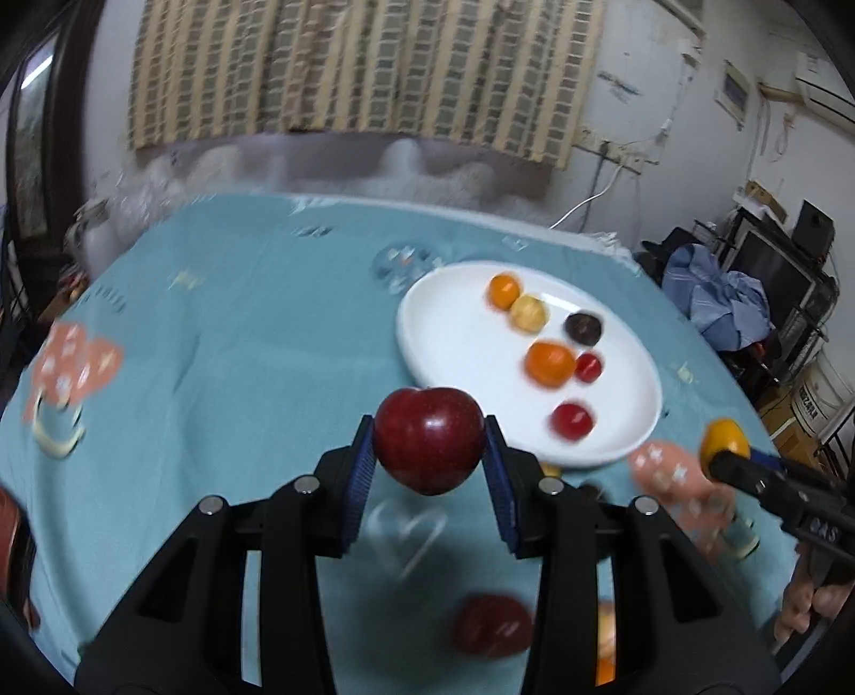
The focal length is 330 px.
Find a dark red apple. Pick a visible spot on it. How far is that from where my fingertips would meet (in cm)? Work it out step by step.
Where the fingertips would meet: pixel (426, 424), depth ≈ 13.1 cm
Dark red apple: pixel (428, 447), depth ≈ 9.3 cm
Ahead = object depth − fingertip depth = 9.3 − 13.1 = -3.8 cm
Right of the fingertips ≈ 0.1 cm
Down from the fingertips ≈ -0.3 cm
Total distance = √(ahead² + right² + down²) = √((-3.8)² + 0.1² + (-0.3)²) = 3.8 cm
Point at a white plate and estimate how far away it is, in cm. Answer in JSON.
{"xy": [444, 342], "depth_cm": 29.1}
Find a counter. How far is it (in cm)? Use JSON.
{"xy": [257, 342], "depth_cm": 25.1}
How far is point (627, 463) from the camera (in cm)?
22.2
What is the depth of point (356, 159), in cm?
89.6
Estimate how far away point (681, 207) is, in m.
1.02
